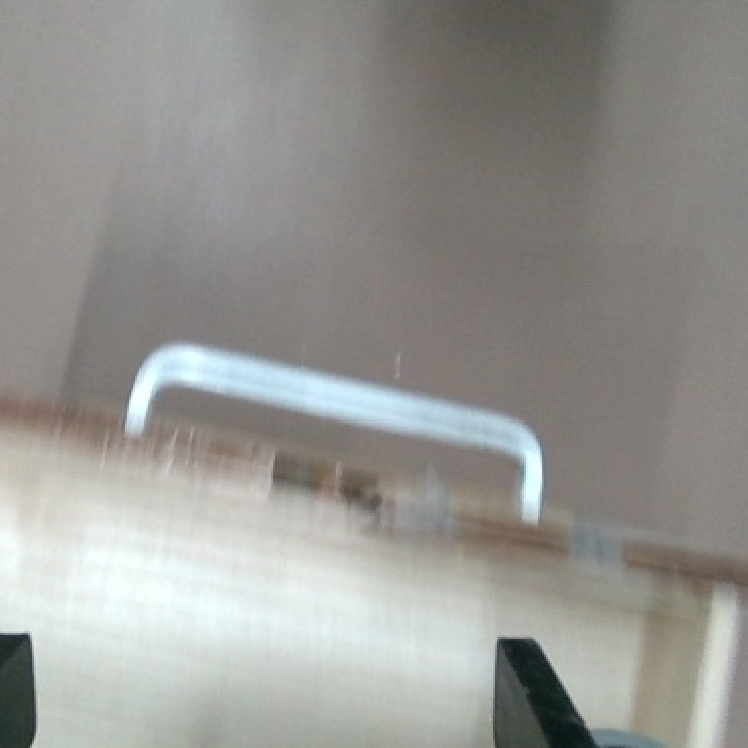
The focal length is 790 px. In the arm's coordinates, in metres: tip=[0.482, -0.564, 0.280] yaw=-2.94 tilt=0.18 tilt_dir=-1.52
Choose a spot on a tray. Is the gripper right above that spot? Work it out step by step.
Tray: pixel (267, 595)
Going straight down, the gripper lands at: (280, 570)
Error right in the image ~ -0.006 m
Error up in the image ~ -0.009 m
Image right, in the arm's axes = (cos(yaw), sin(yaw)) = (cos(-2.94), sin(-2.94)) = (-0.980, -0.200)
Image up, in the arm's axes = (-sin(yaw), cos(yaw)) = (0.200, -0.980)
Move = error right * image right + error up * image up = -0.006 * (-0.980, -0.200) + (-0.009) * (0.200, -0.980) = (0.004, 0.010) m
Target = tip + move = (0.482, -0.564) + (0.004, 0.010) = (0.486, -0.554) m
Length of the move = sqrt(0.004**2 + 0.010**2) = 0.011 m
Lined up (within 0.02 m)? 0.011 < 0.02, so yes
